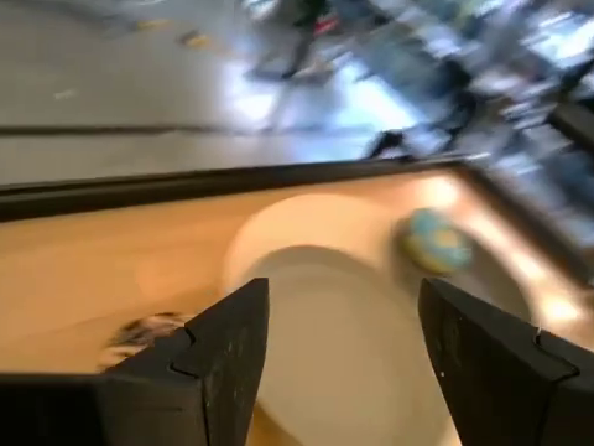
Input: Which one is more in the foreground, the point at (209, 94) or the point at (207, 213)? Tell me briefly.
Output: The point at (207, 213) is nearer.
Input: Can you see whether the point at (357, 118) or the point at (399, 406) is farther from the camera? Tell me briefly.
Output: the point at (357, 118)
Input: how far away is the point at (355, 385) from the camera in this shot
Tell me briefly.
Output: It's about 12.7 inches away.
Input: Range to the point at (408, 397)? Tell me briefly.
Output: Close to 13.2 inches.
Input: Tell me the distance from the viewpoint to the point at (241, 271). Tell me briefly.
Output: 13.9 inches.
